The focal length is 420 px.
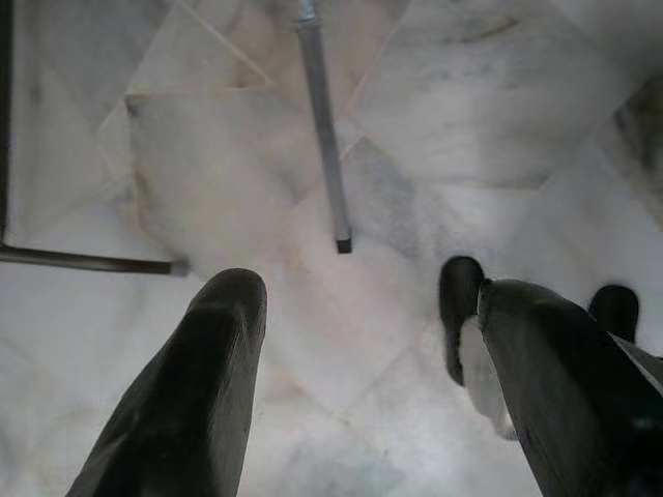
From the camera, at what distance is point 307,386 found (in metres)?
0.666

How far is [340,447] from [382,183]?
420 mm

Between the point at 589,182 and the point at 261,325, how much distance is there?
669mm

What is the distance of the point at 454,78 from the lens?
0.633 meters

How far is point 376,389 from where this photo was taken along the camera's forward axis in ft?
2.160

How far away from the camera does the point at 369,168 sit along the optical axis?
64.6 cm

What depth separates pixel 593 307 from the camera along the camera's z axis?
2.054ft

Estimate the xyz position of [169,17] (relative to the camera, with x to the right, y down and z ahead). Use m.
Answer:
(-0.263, -0.366, 0.659)

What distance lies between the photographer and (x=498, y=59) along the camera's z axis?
0.628 meters

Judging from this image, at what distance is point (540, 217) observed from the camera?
0.633 m

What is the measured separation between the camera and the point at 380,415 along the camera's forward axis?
25.96 inches

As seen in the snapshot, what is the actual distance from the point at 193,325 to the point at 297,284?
0.594m

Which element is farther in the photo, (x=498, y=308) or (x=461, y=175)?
(x=461, y=175)

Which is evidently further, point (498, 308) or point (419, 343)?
point (419, 343)

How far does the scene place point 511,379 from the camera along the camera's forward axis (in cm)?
8.8

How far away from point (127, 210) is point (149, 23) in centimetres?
30.0

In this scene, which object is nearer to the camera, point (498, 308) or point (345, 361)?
point (498, 308)

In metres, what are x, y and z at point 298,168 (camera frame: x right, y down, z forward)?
(-0.057, -0.125, 0.653)

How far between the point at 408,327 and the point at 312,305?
153 millimetres

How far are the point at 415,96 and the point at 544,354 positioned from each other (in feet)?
2.042

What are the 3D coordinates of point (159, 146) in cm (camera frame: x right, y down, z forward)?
(-28.2, -16.4, 67.0)
